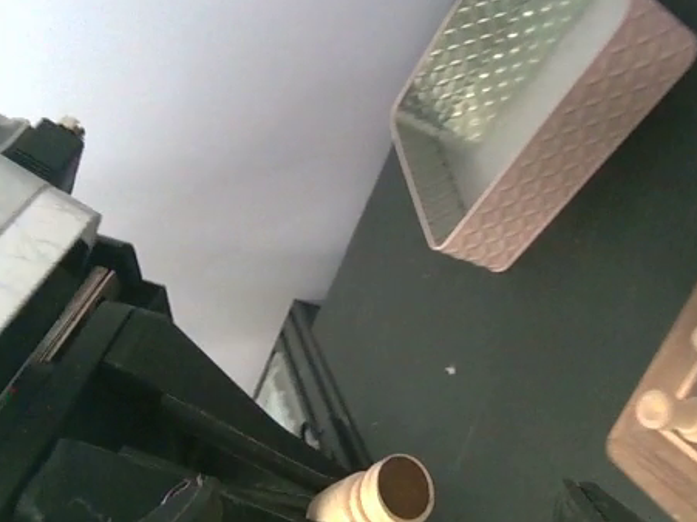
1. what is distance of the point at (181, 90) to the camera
59.9 centimetres
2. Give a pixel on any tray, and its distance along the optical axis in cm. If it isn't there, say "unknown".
(594, 149), 32.6 centimetres
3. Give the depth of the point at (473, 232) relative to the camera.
35.7 centimetres
